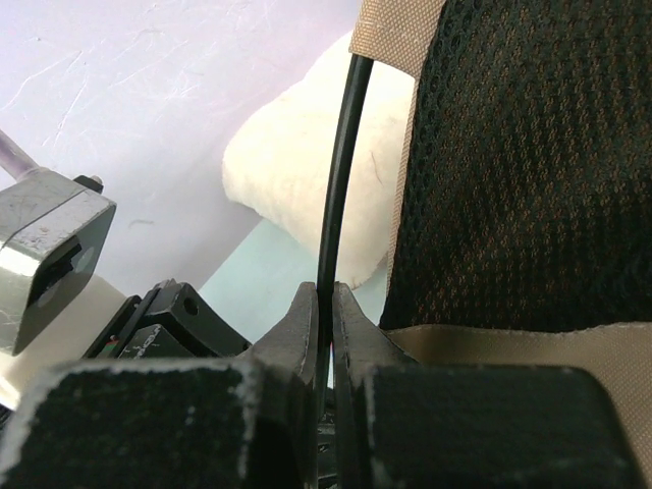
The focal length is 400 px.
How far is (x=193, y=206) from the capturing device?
0.642 meters

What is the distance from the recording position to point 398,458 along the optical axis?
0.030 metres

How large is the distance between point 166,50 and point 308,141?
0.246 metres

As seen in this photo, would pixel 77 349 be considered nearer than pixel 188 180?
Yes

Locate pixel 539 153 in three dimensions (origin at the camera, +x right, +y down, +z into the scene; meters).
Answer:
(0.066, -0.030, 0.126)

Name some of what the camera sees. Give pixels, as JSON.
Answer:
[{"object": "mesh", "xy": [521, 153]}]

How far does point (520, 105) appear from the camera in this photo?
12.3cm

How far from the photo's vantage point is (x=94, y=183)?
0.146 meters

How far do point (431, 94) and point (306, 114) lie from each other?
0.460 metres

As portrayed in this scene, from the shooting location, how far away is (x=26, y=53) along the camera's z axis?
1.504ft

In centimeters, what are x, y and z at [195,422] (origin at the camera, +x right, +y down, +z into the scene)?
(-1.1, 1.4, 3.2)

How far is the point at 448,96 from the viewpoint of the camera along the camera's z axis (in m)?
0.126

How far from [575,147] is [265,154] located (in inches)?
16.92

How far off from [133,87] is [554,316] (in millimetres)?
575

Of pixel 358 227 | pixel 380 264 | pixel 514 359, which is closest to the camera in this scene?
pixel 514 359

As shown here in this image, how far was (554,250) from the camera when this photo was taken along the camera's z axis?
0.430 ft

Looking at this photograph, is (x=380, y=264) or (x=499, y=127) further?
(x=380, y=264)

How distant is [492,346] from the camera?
13.8 cm
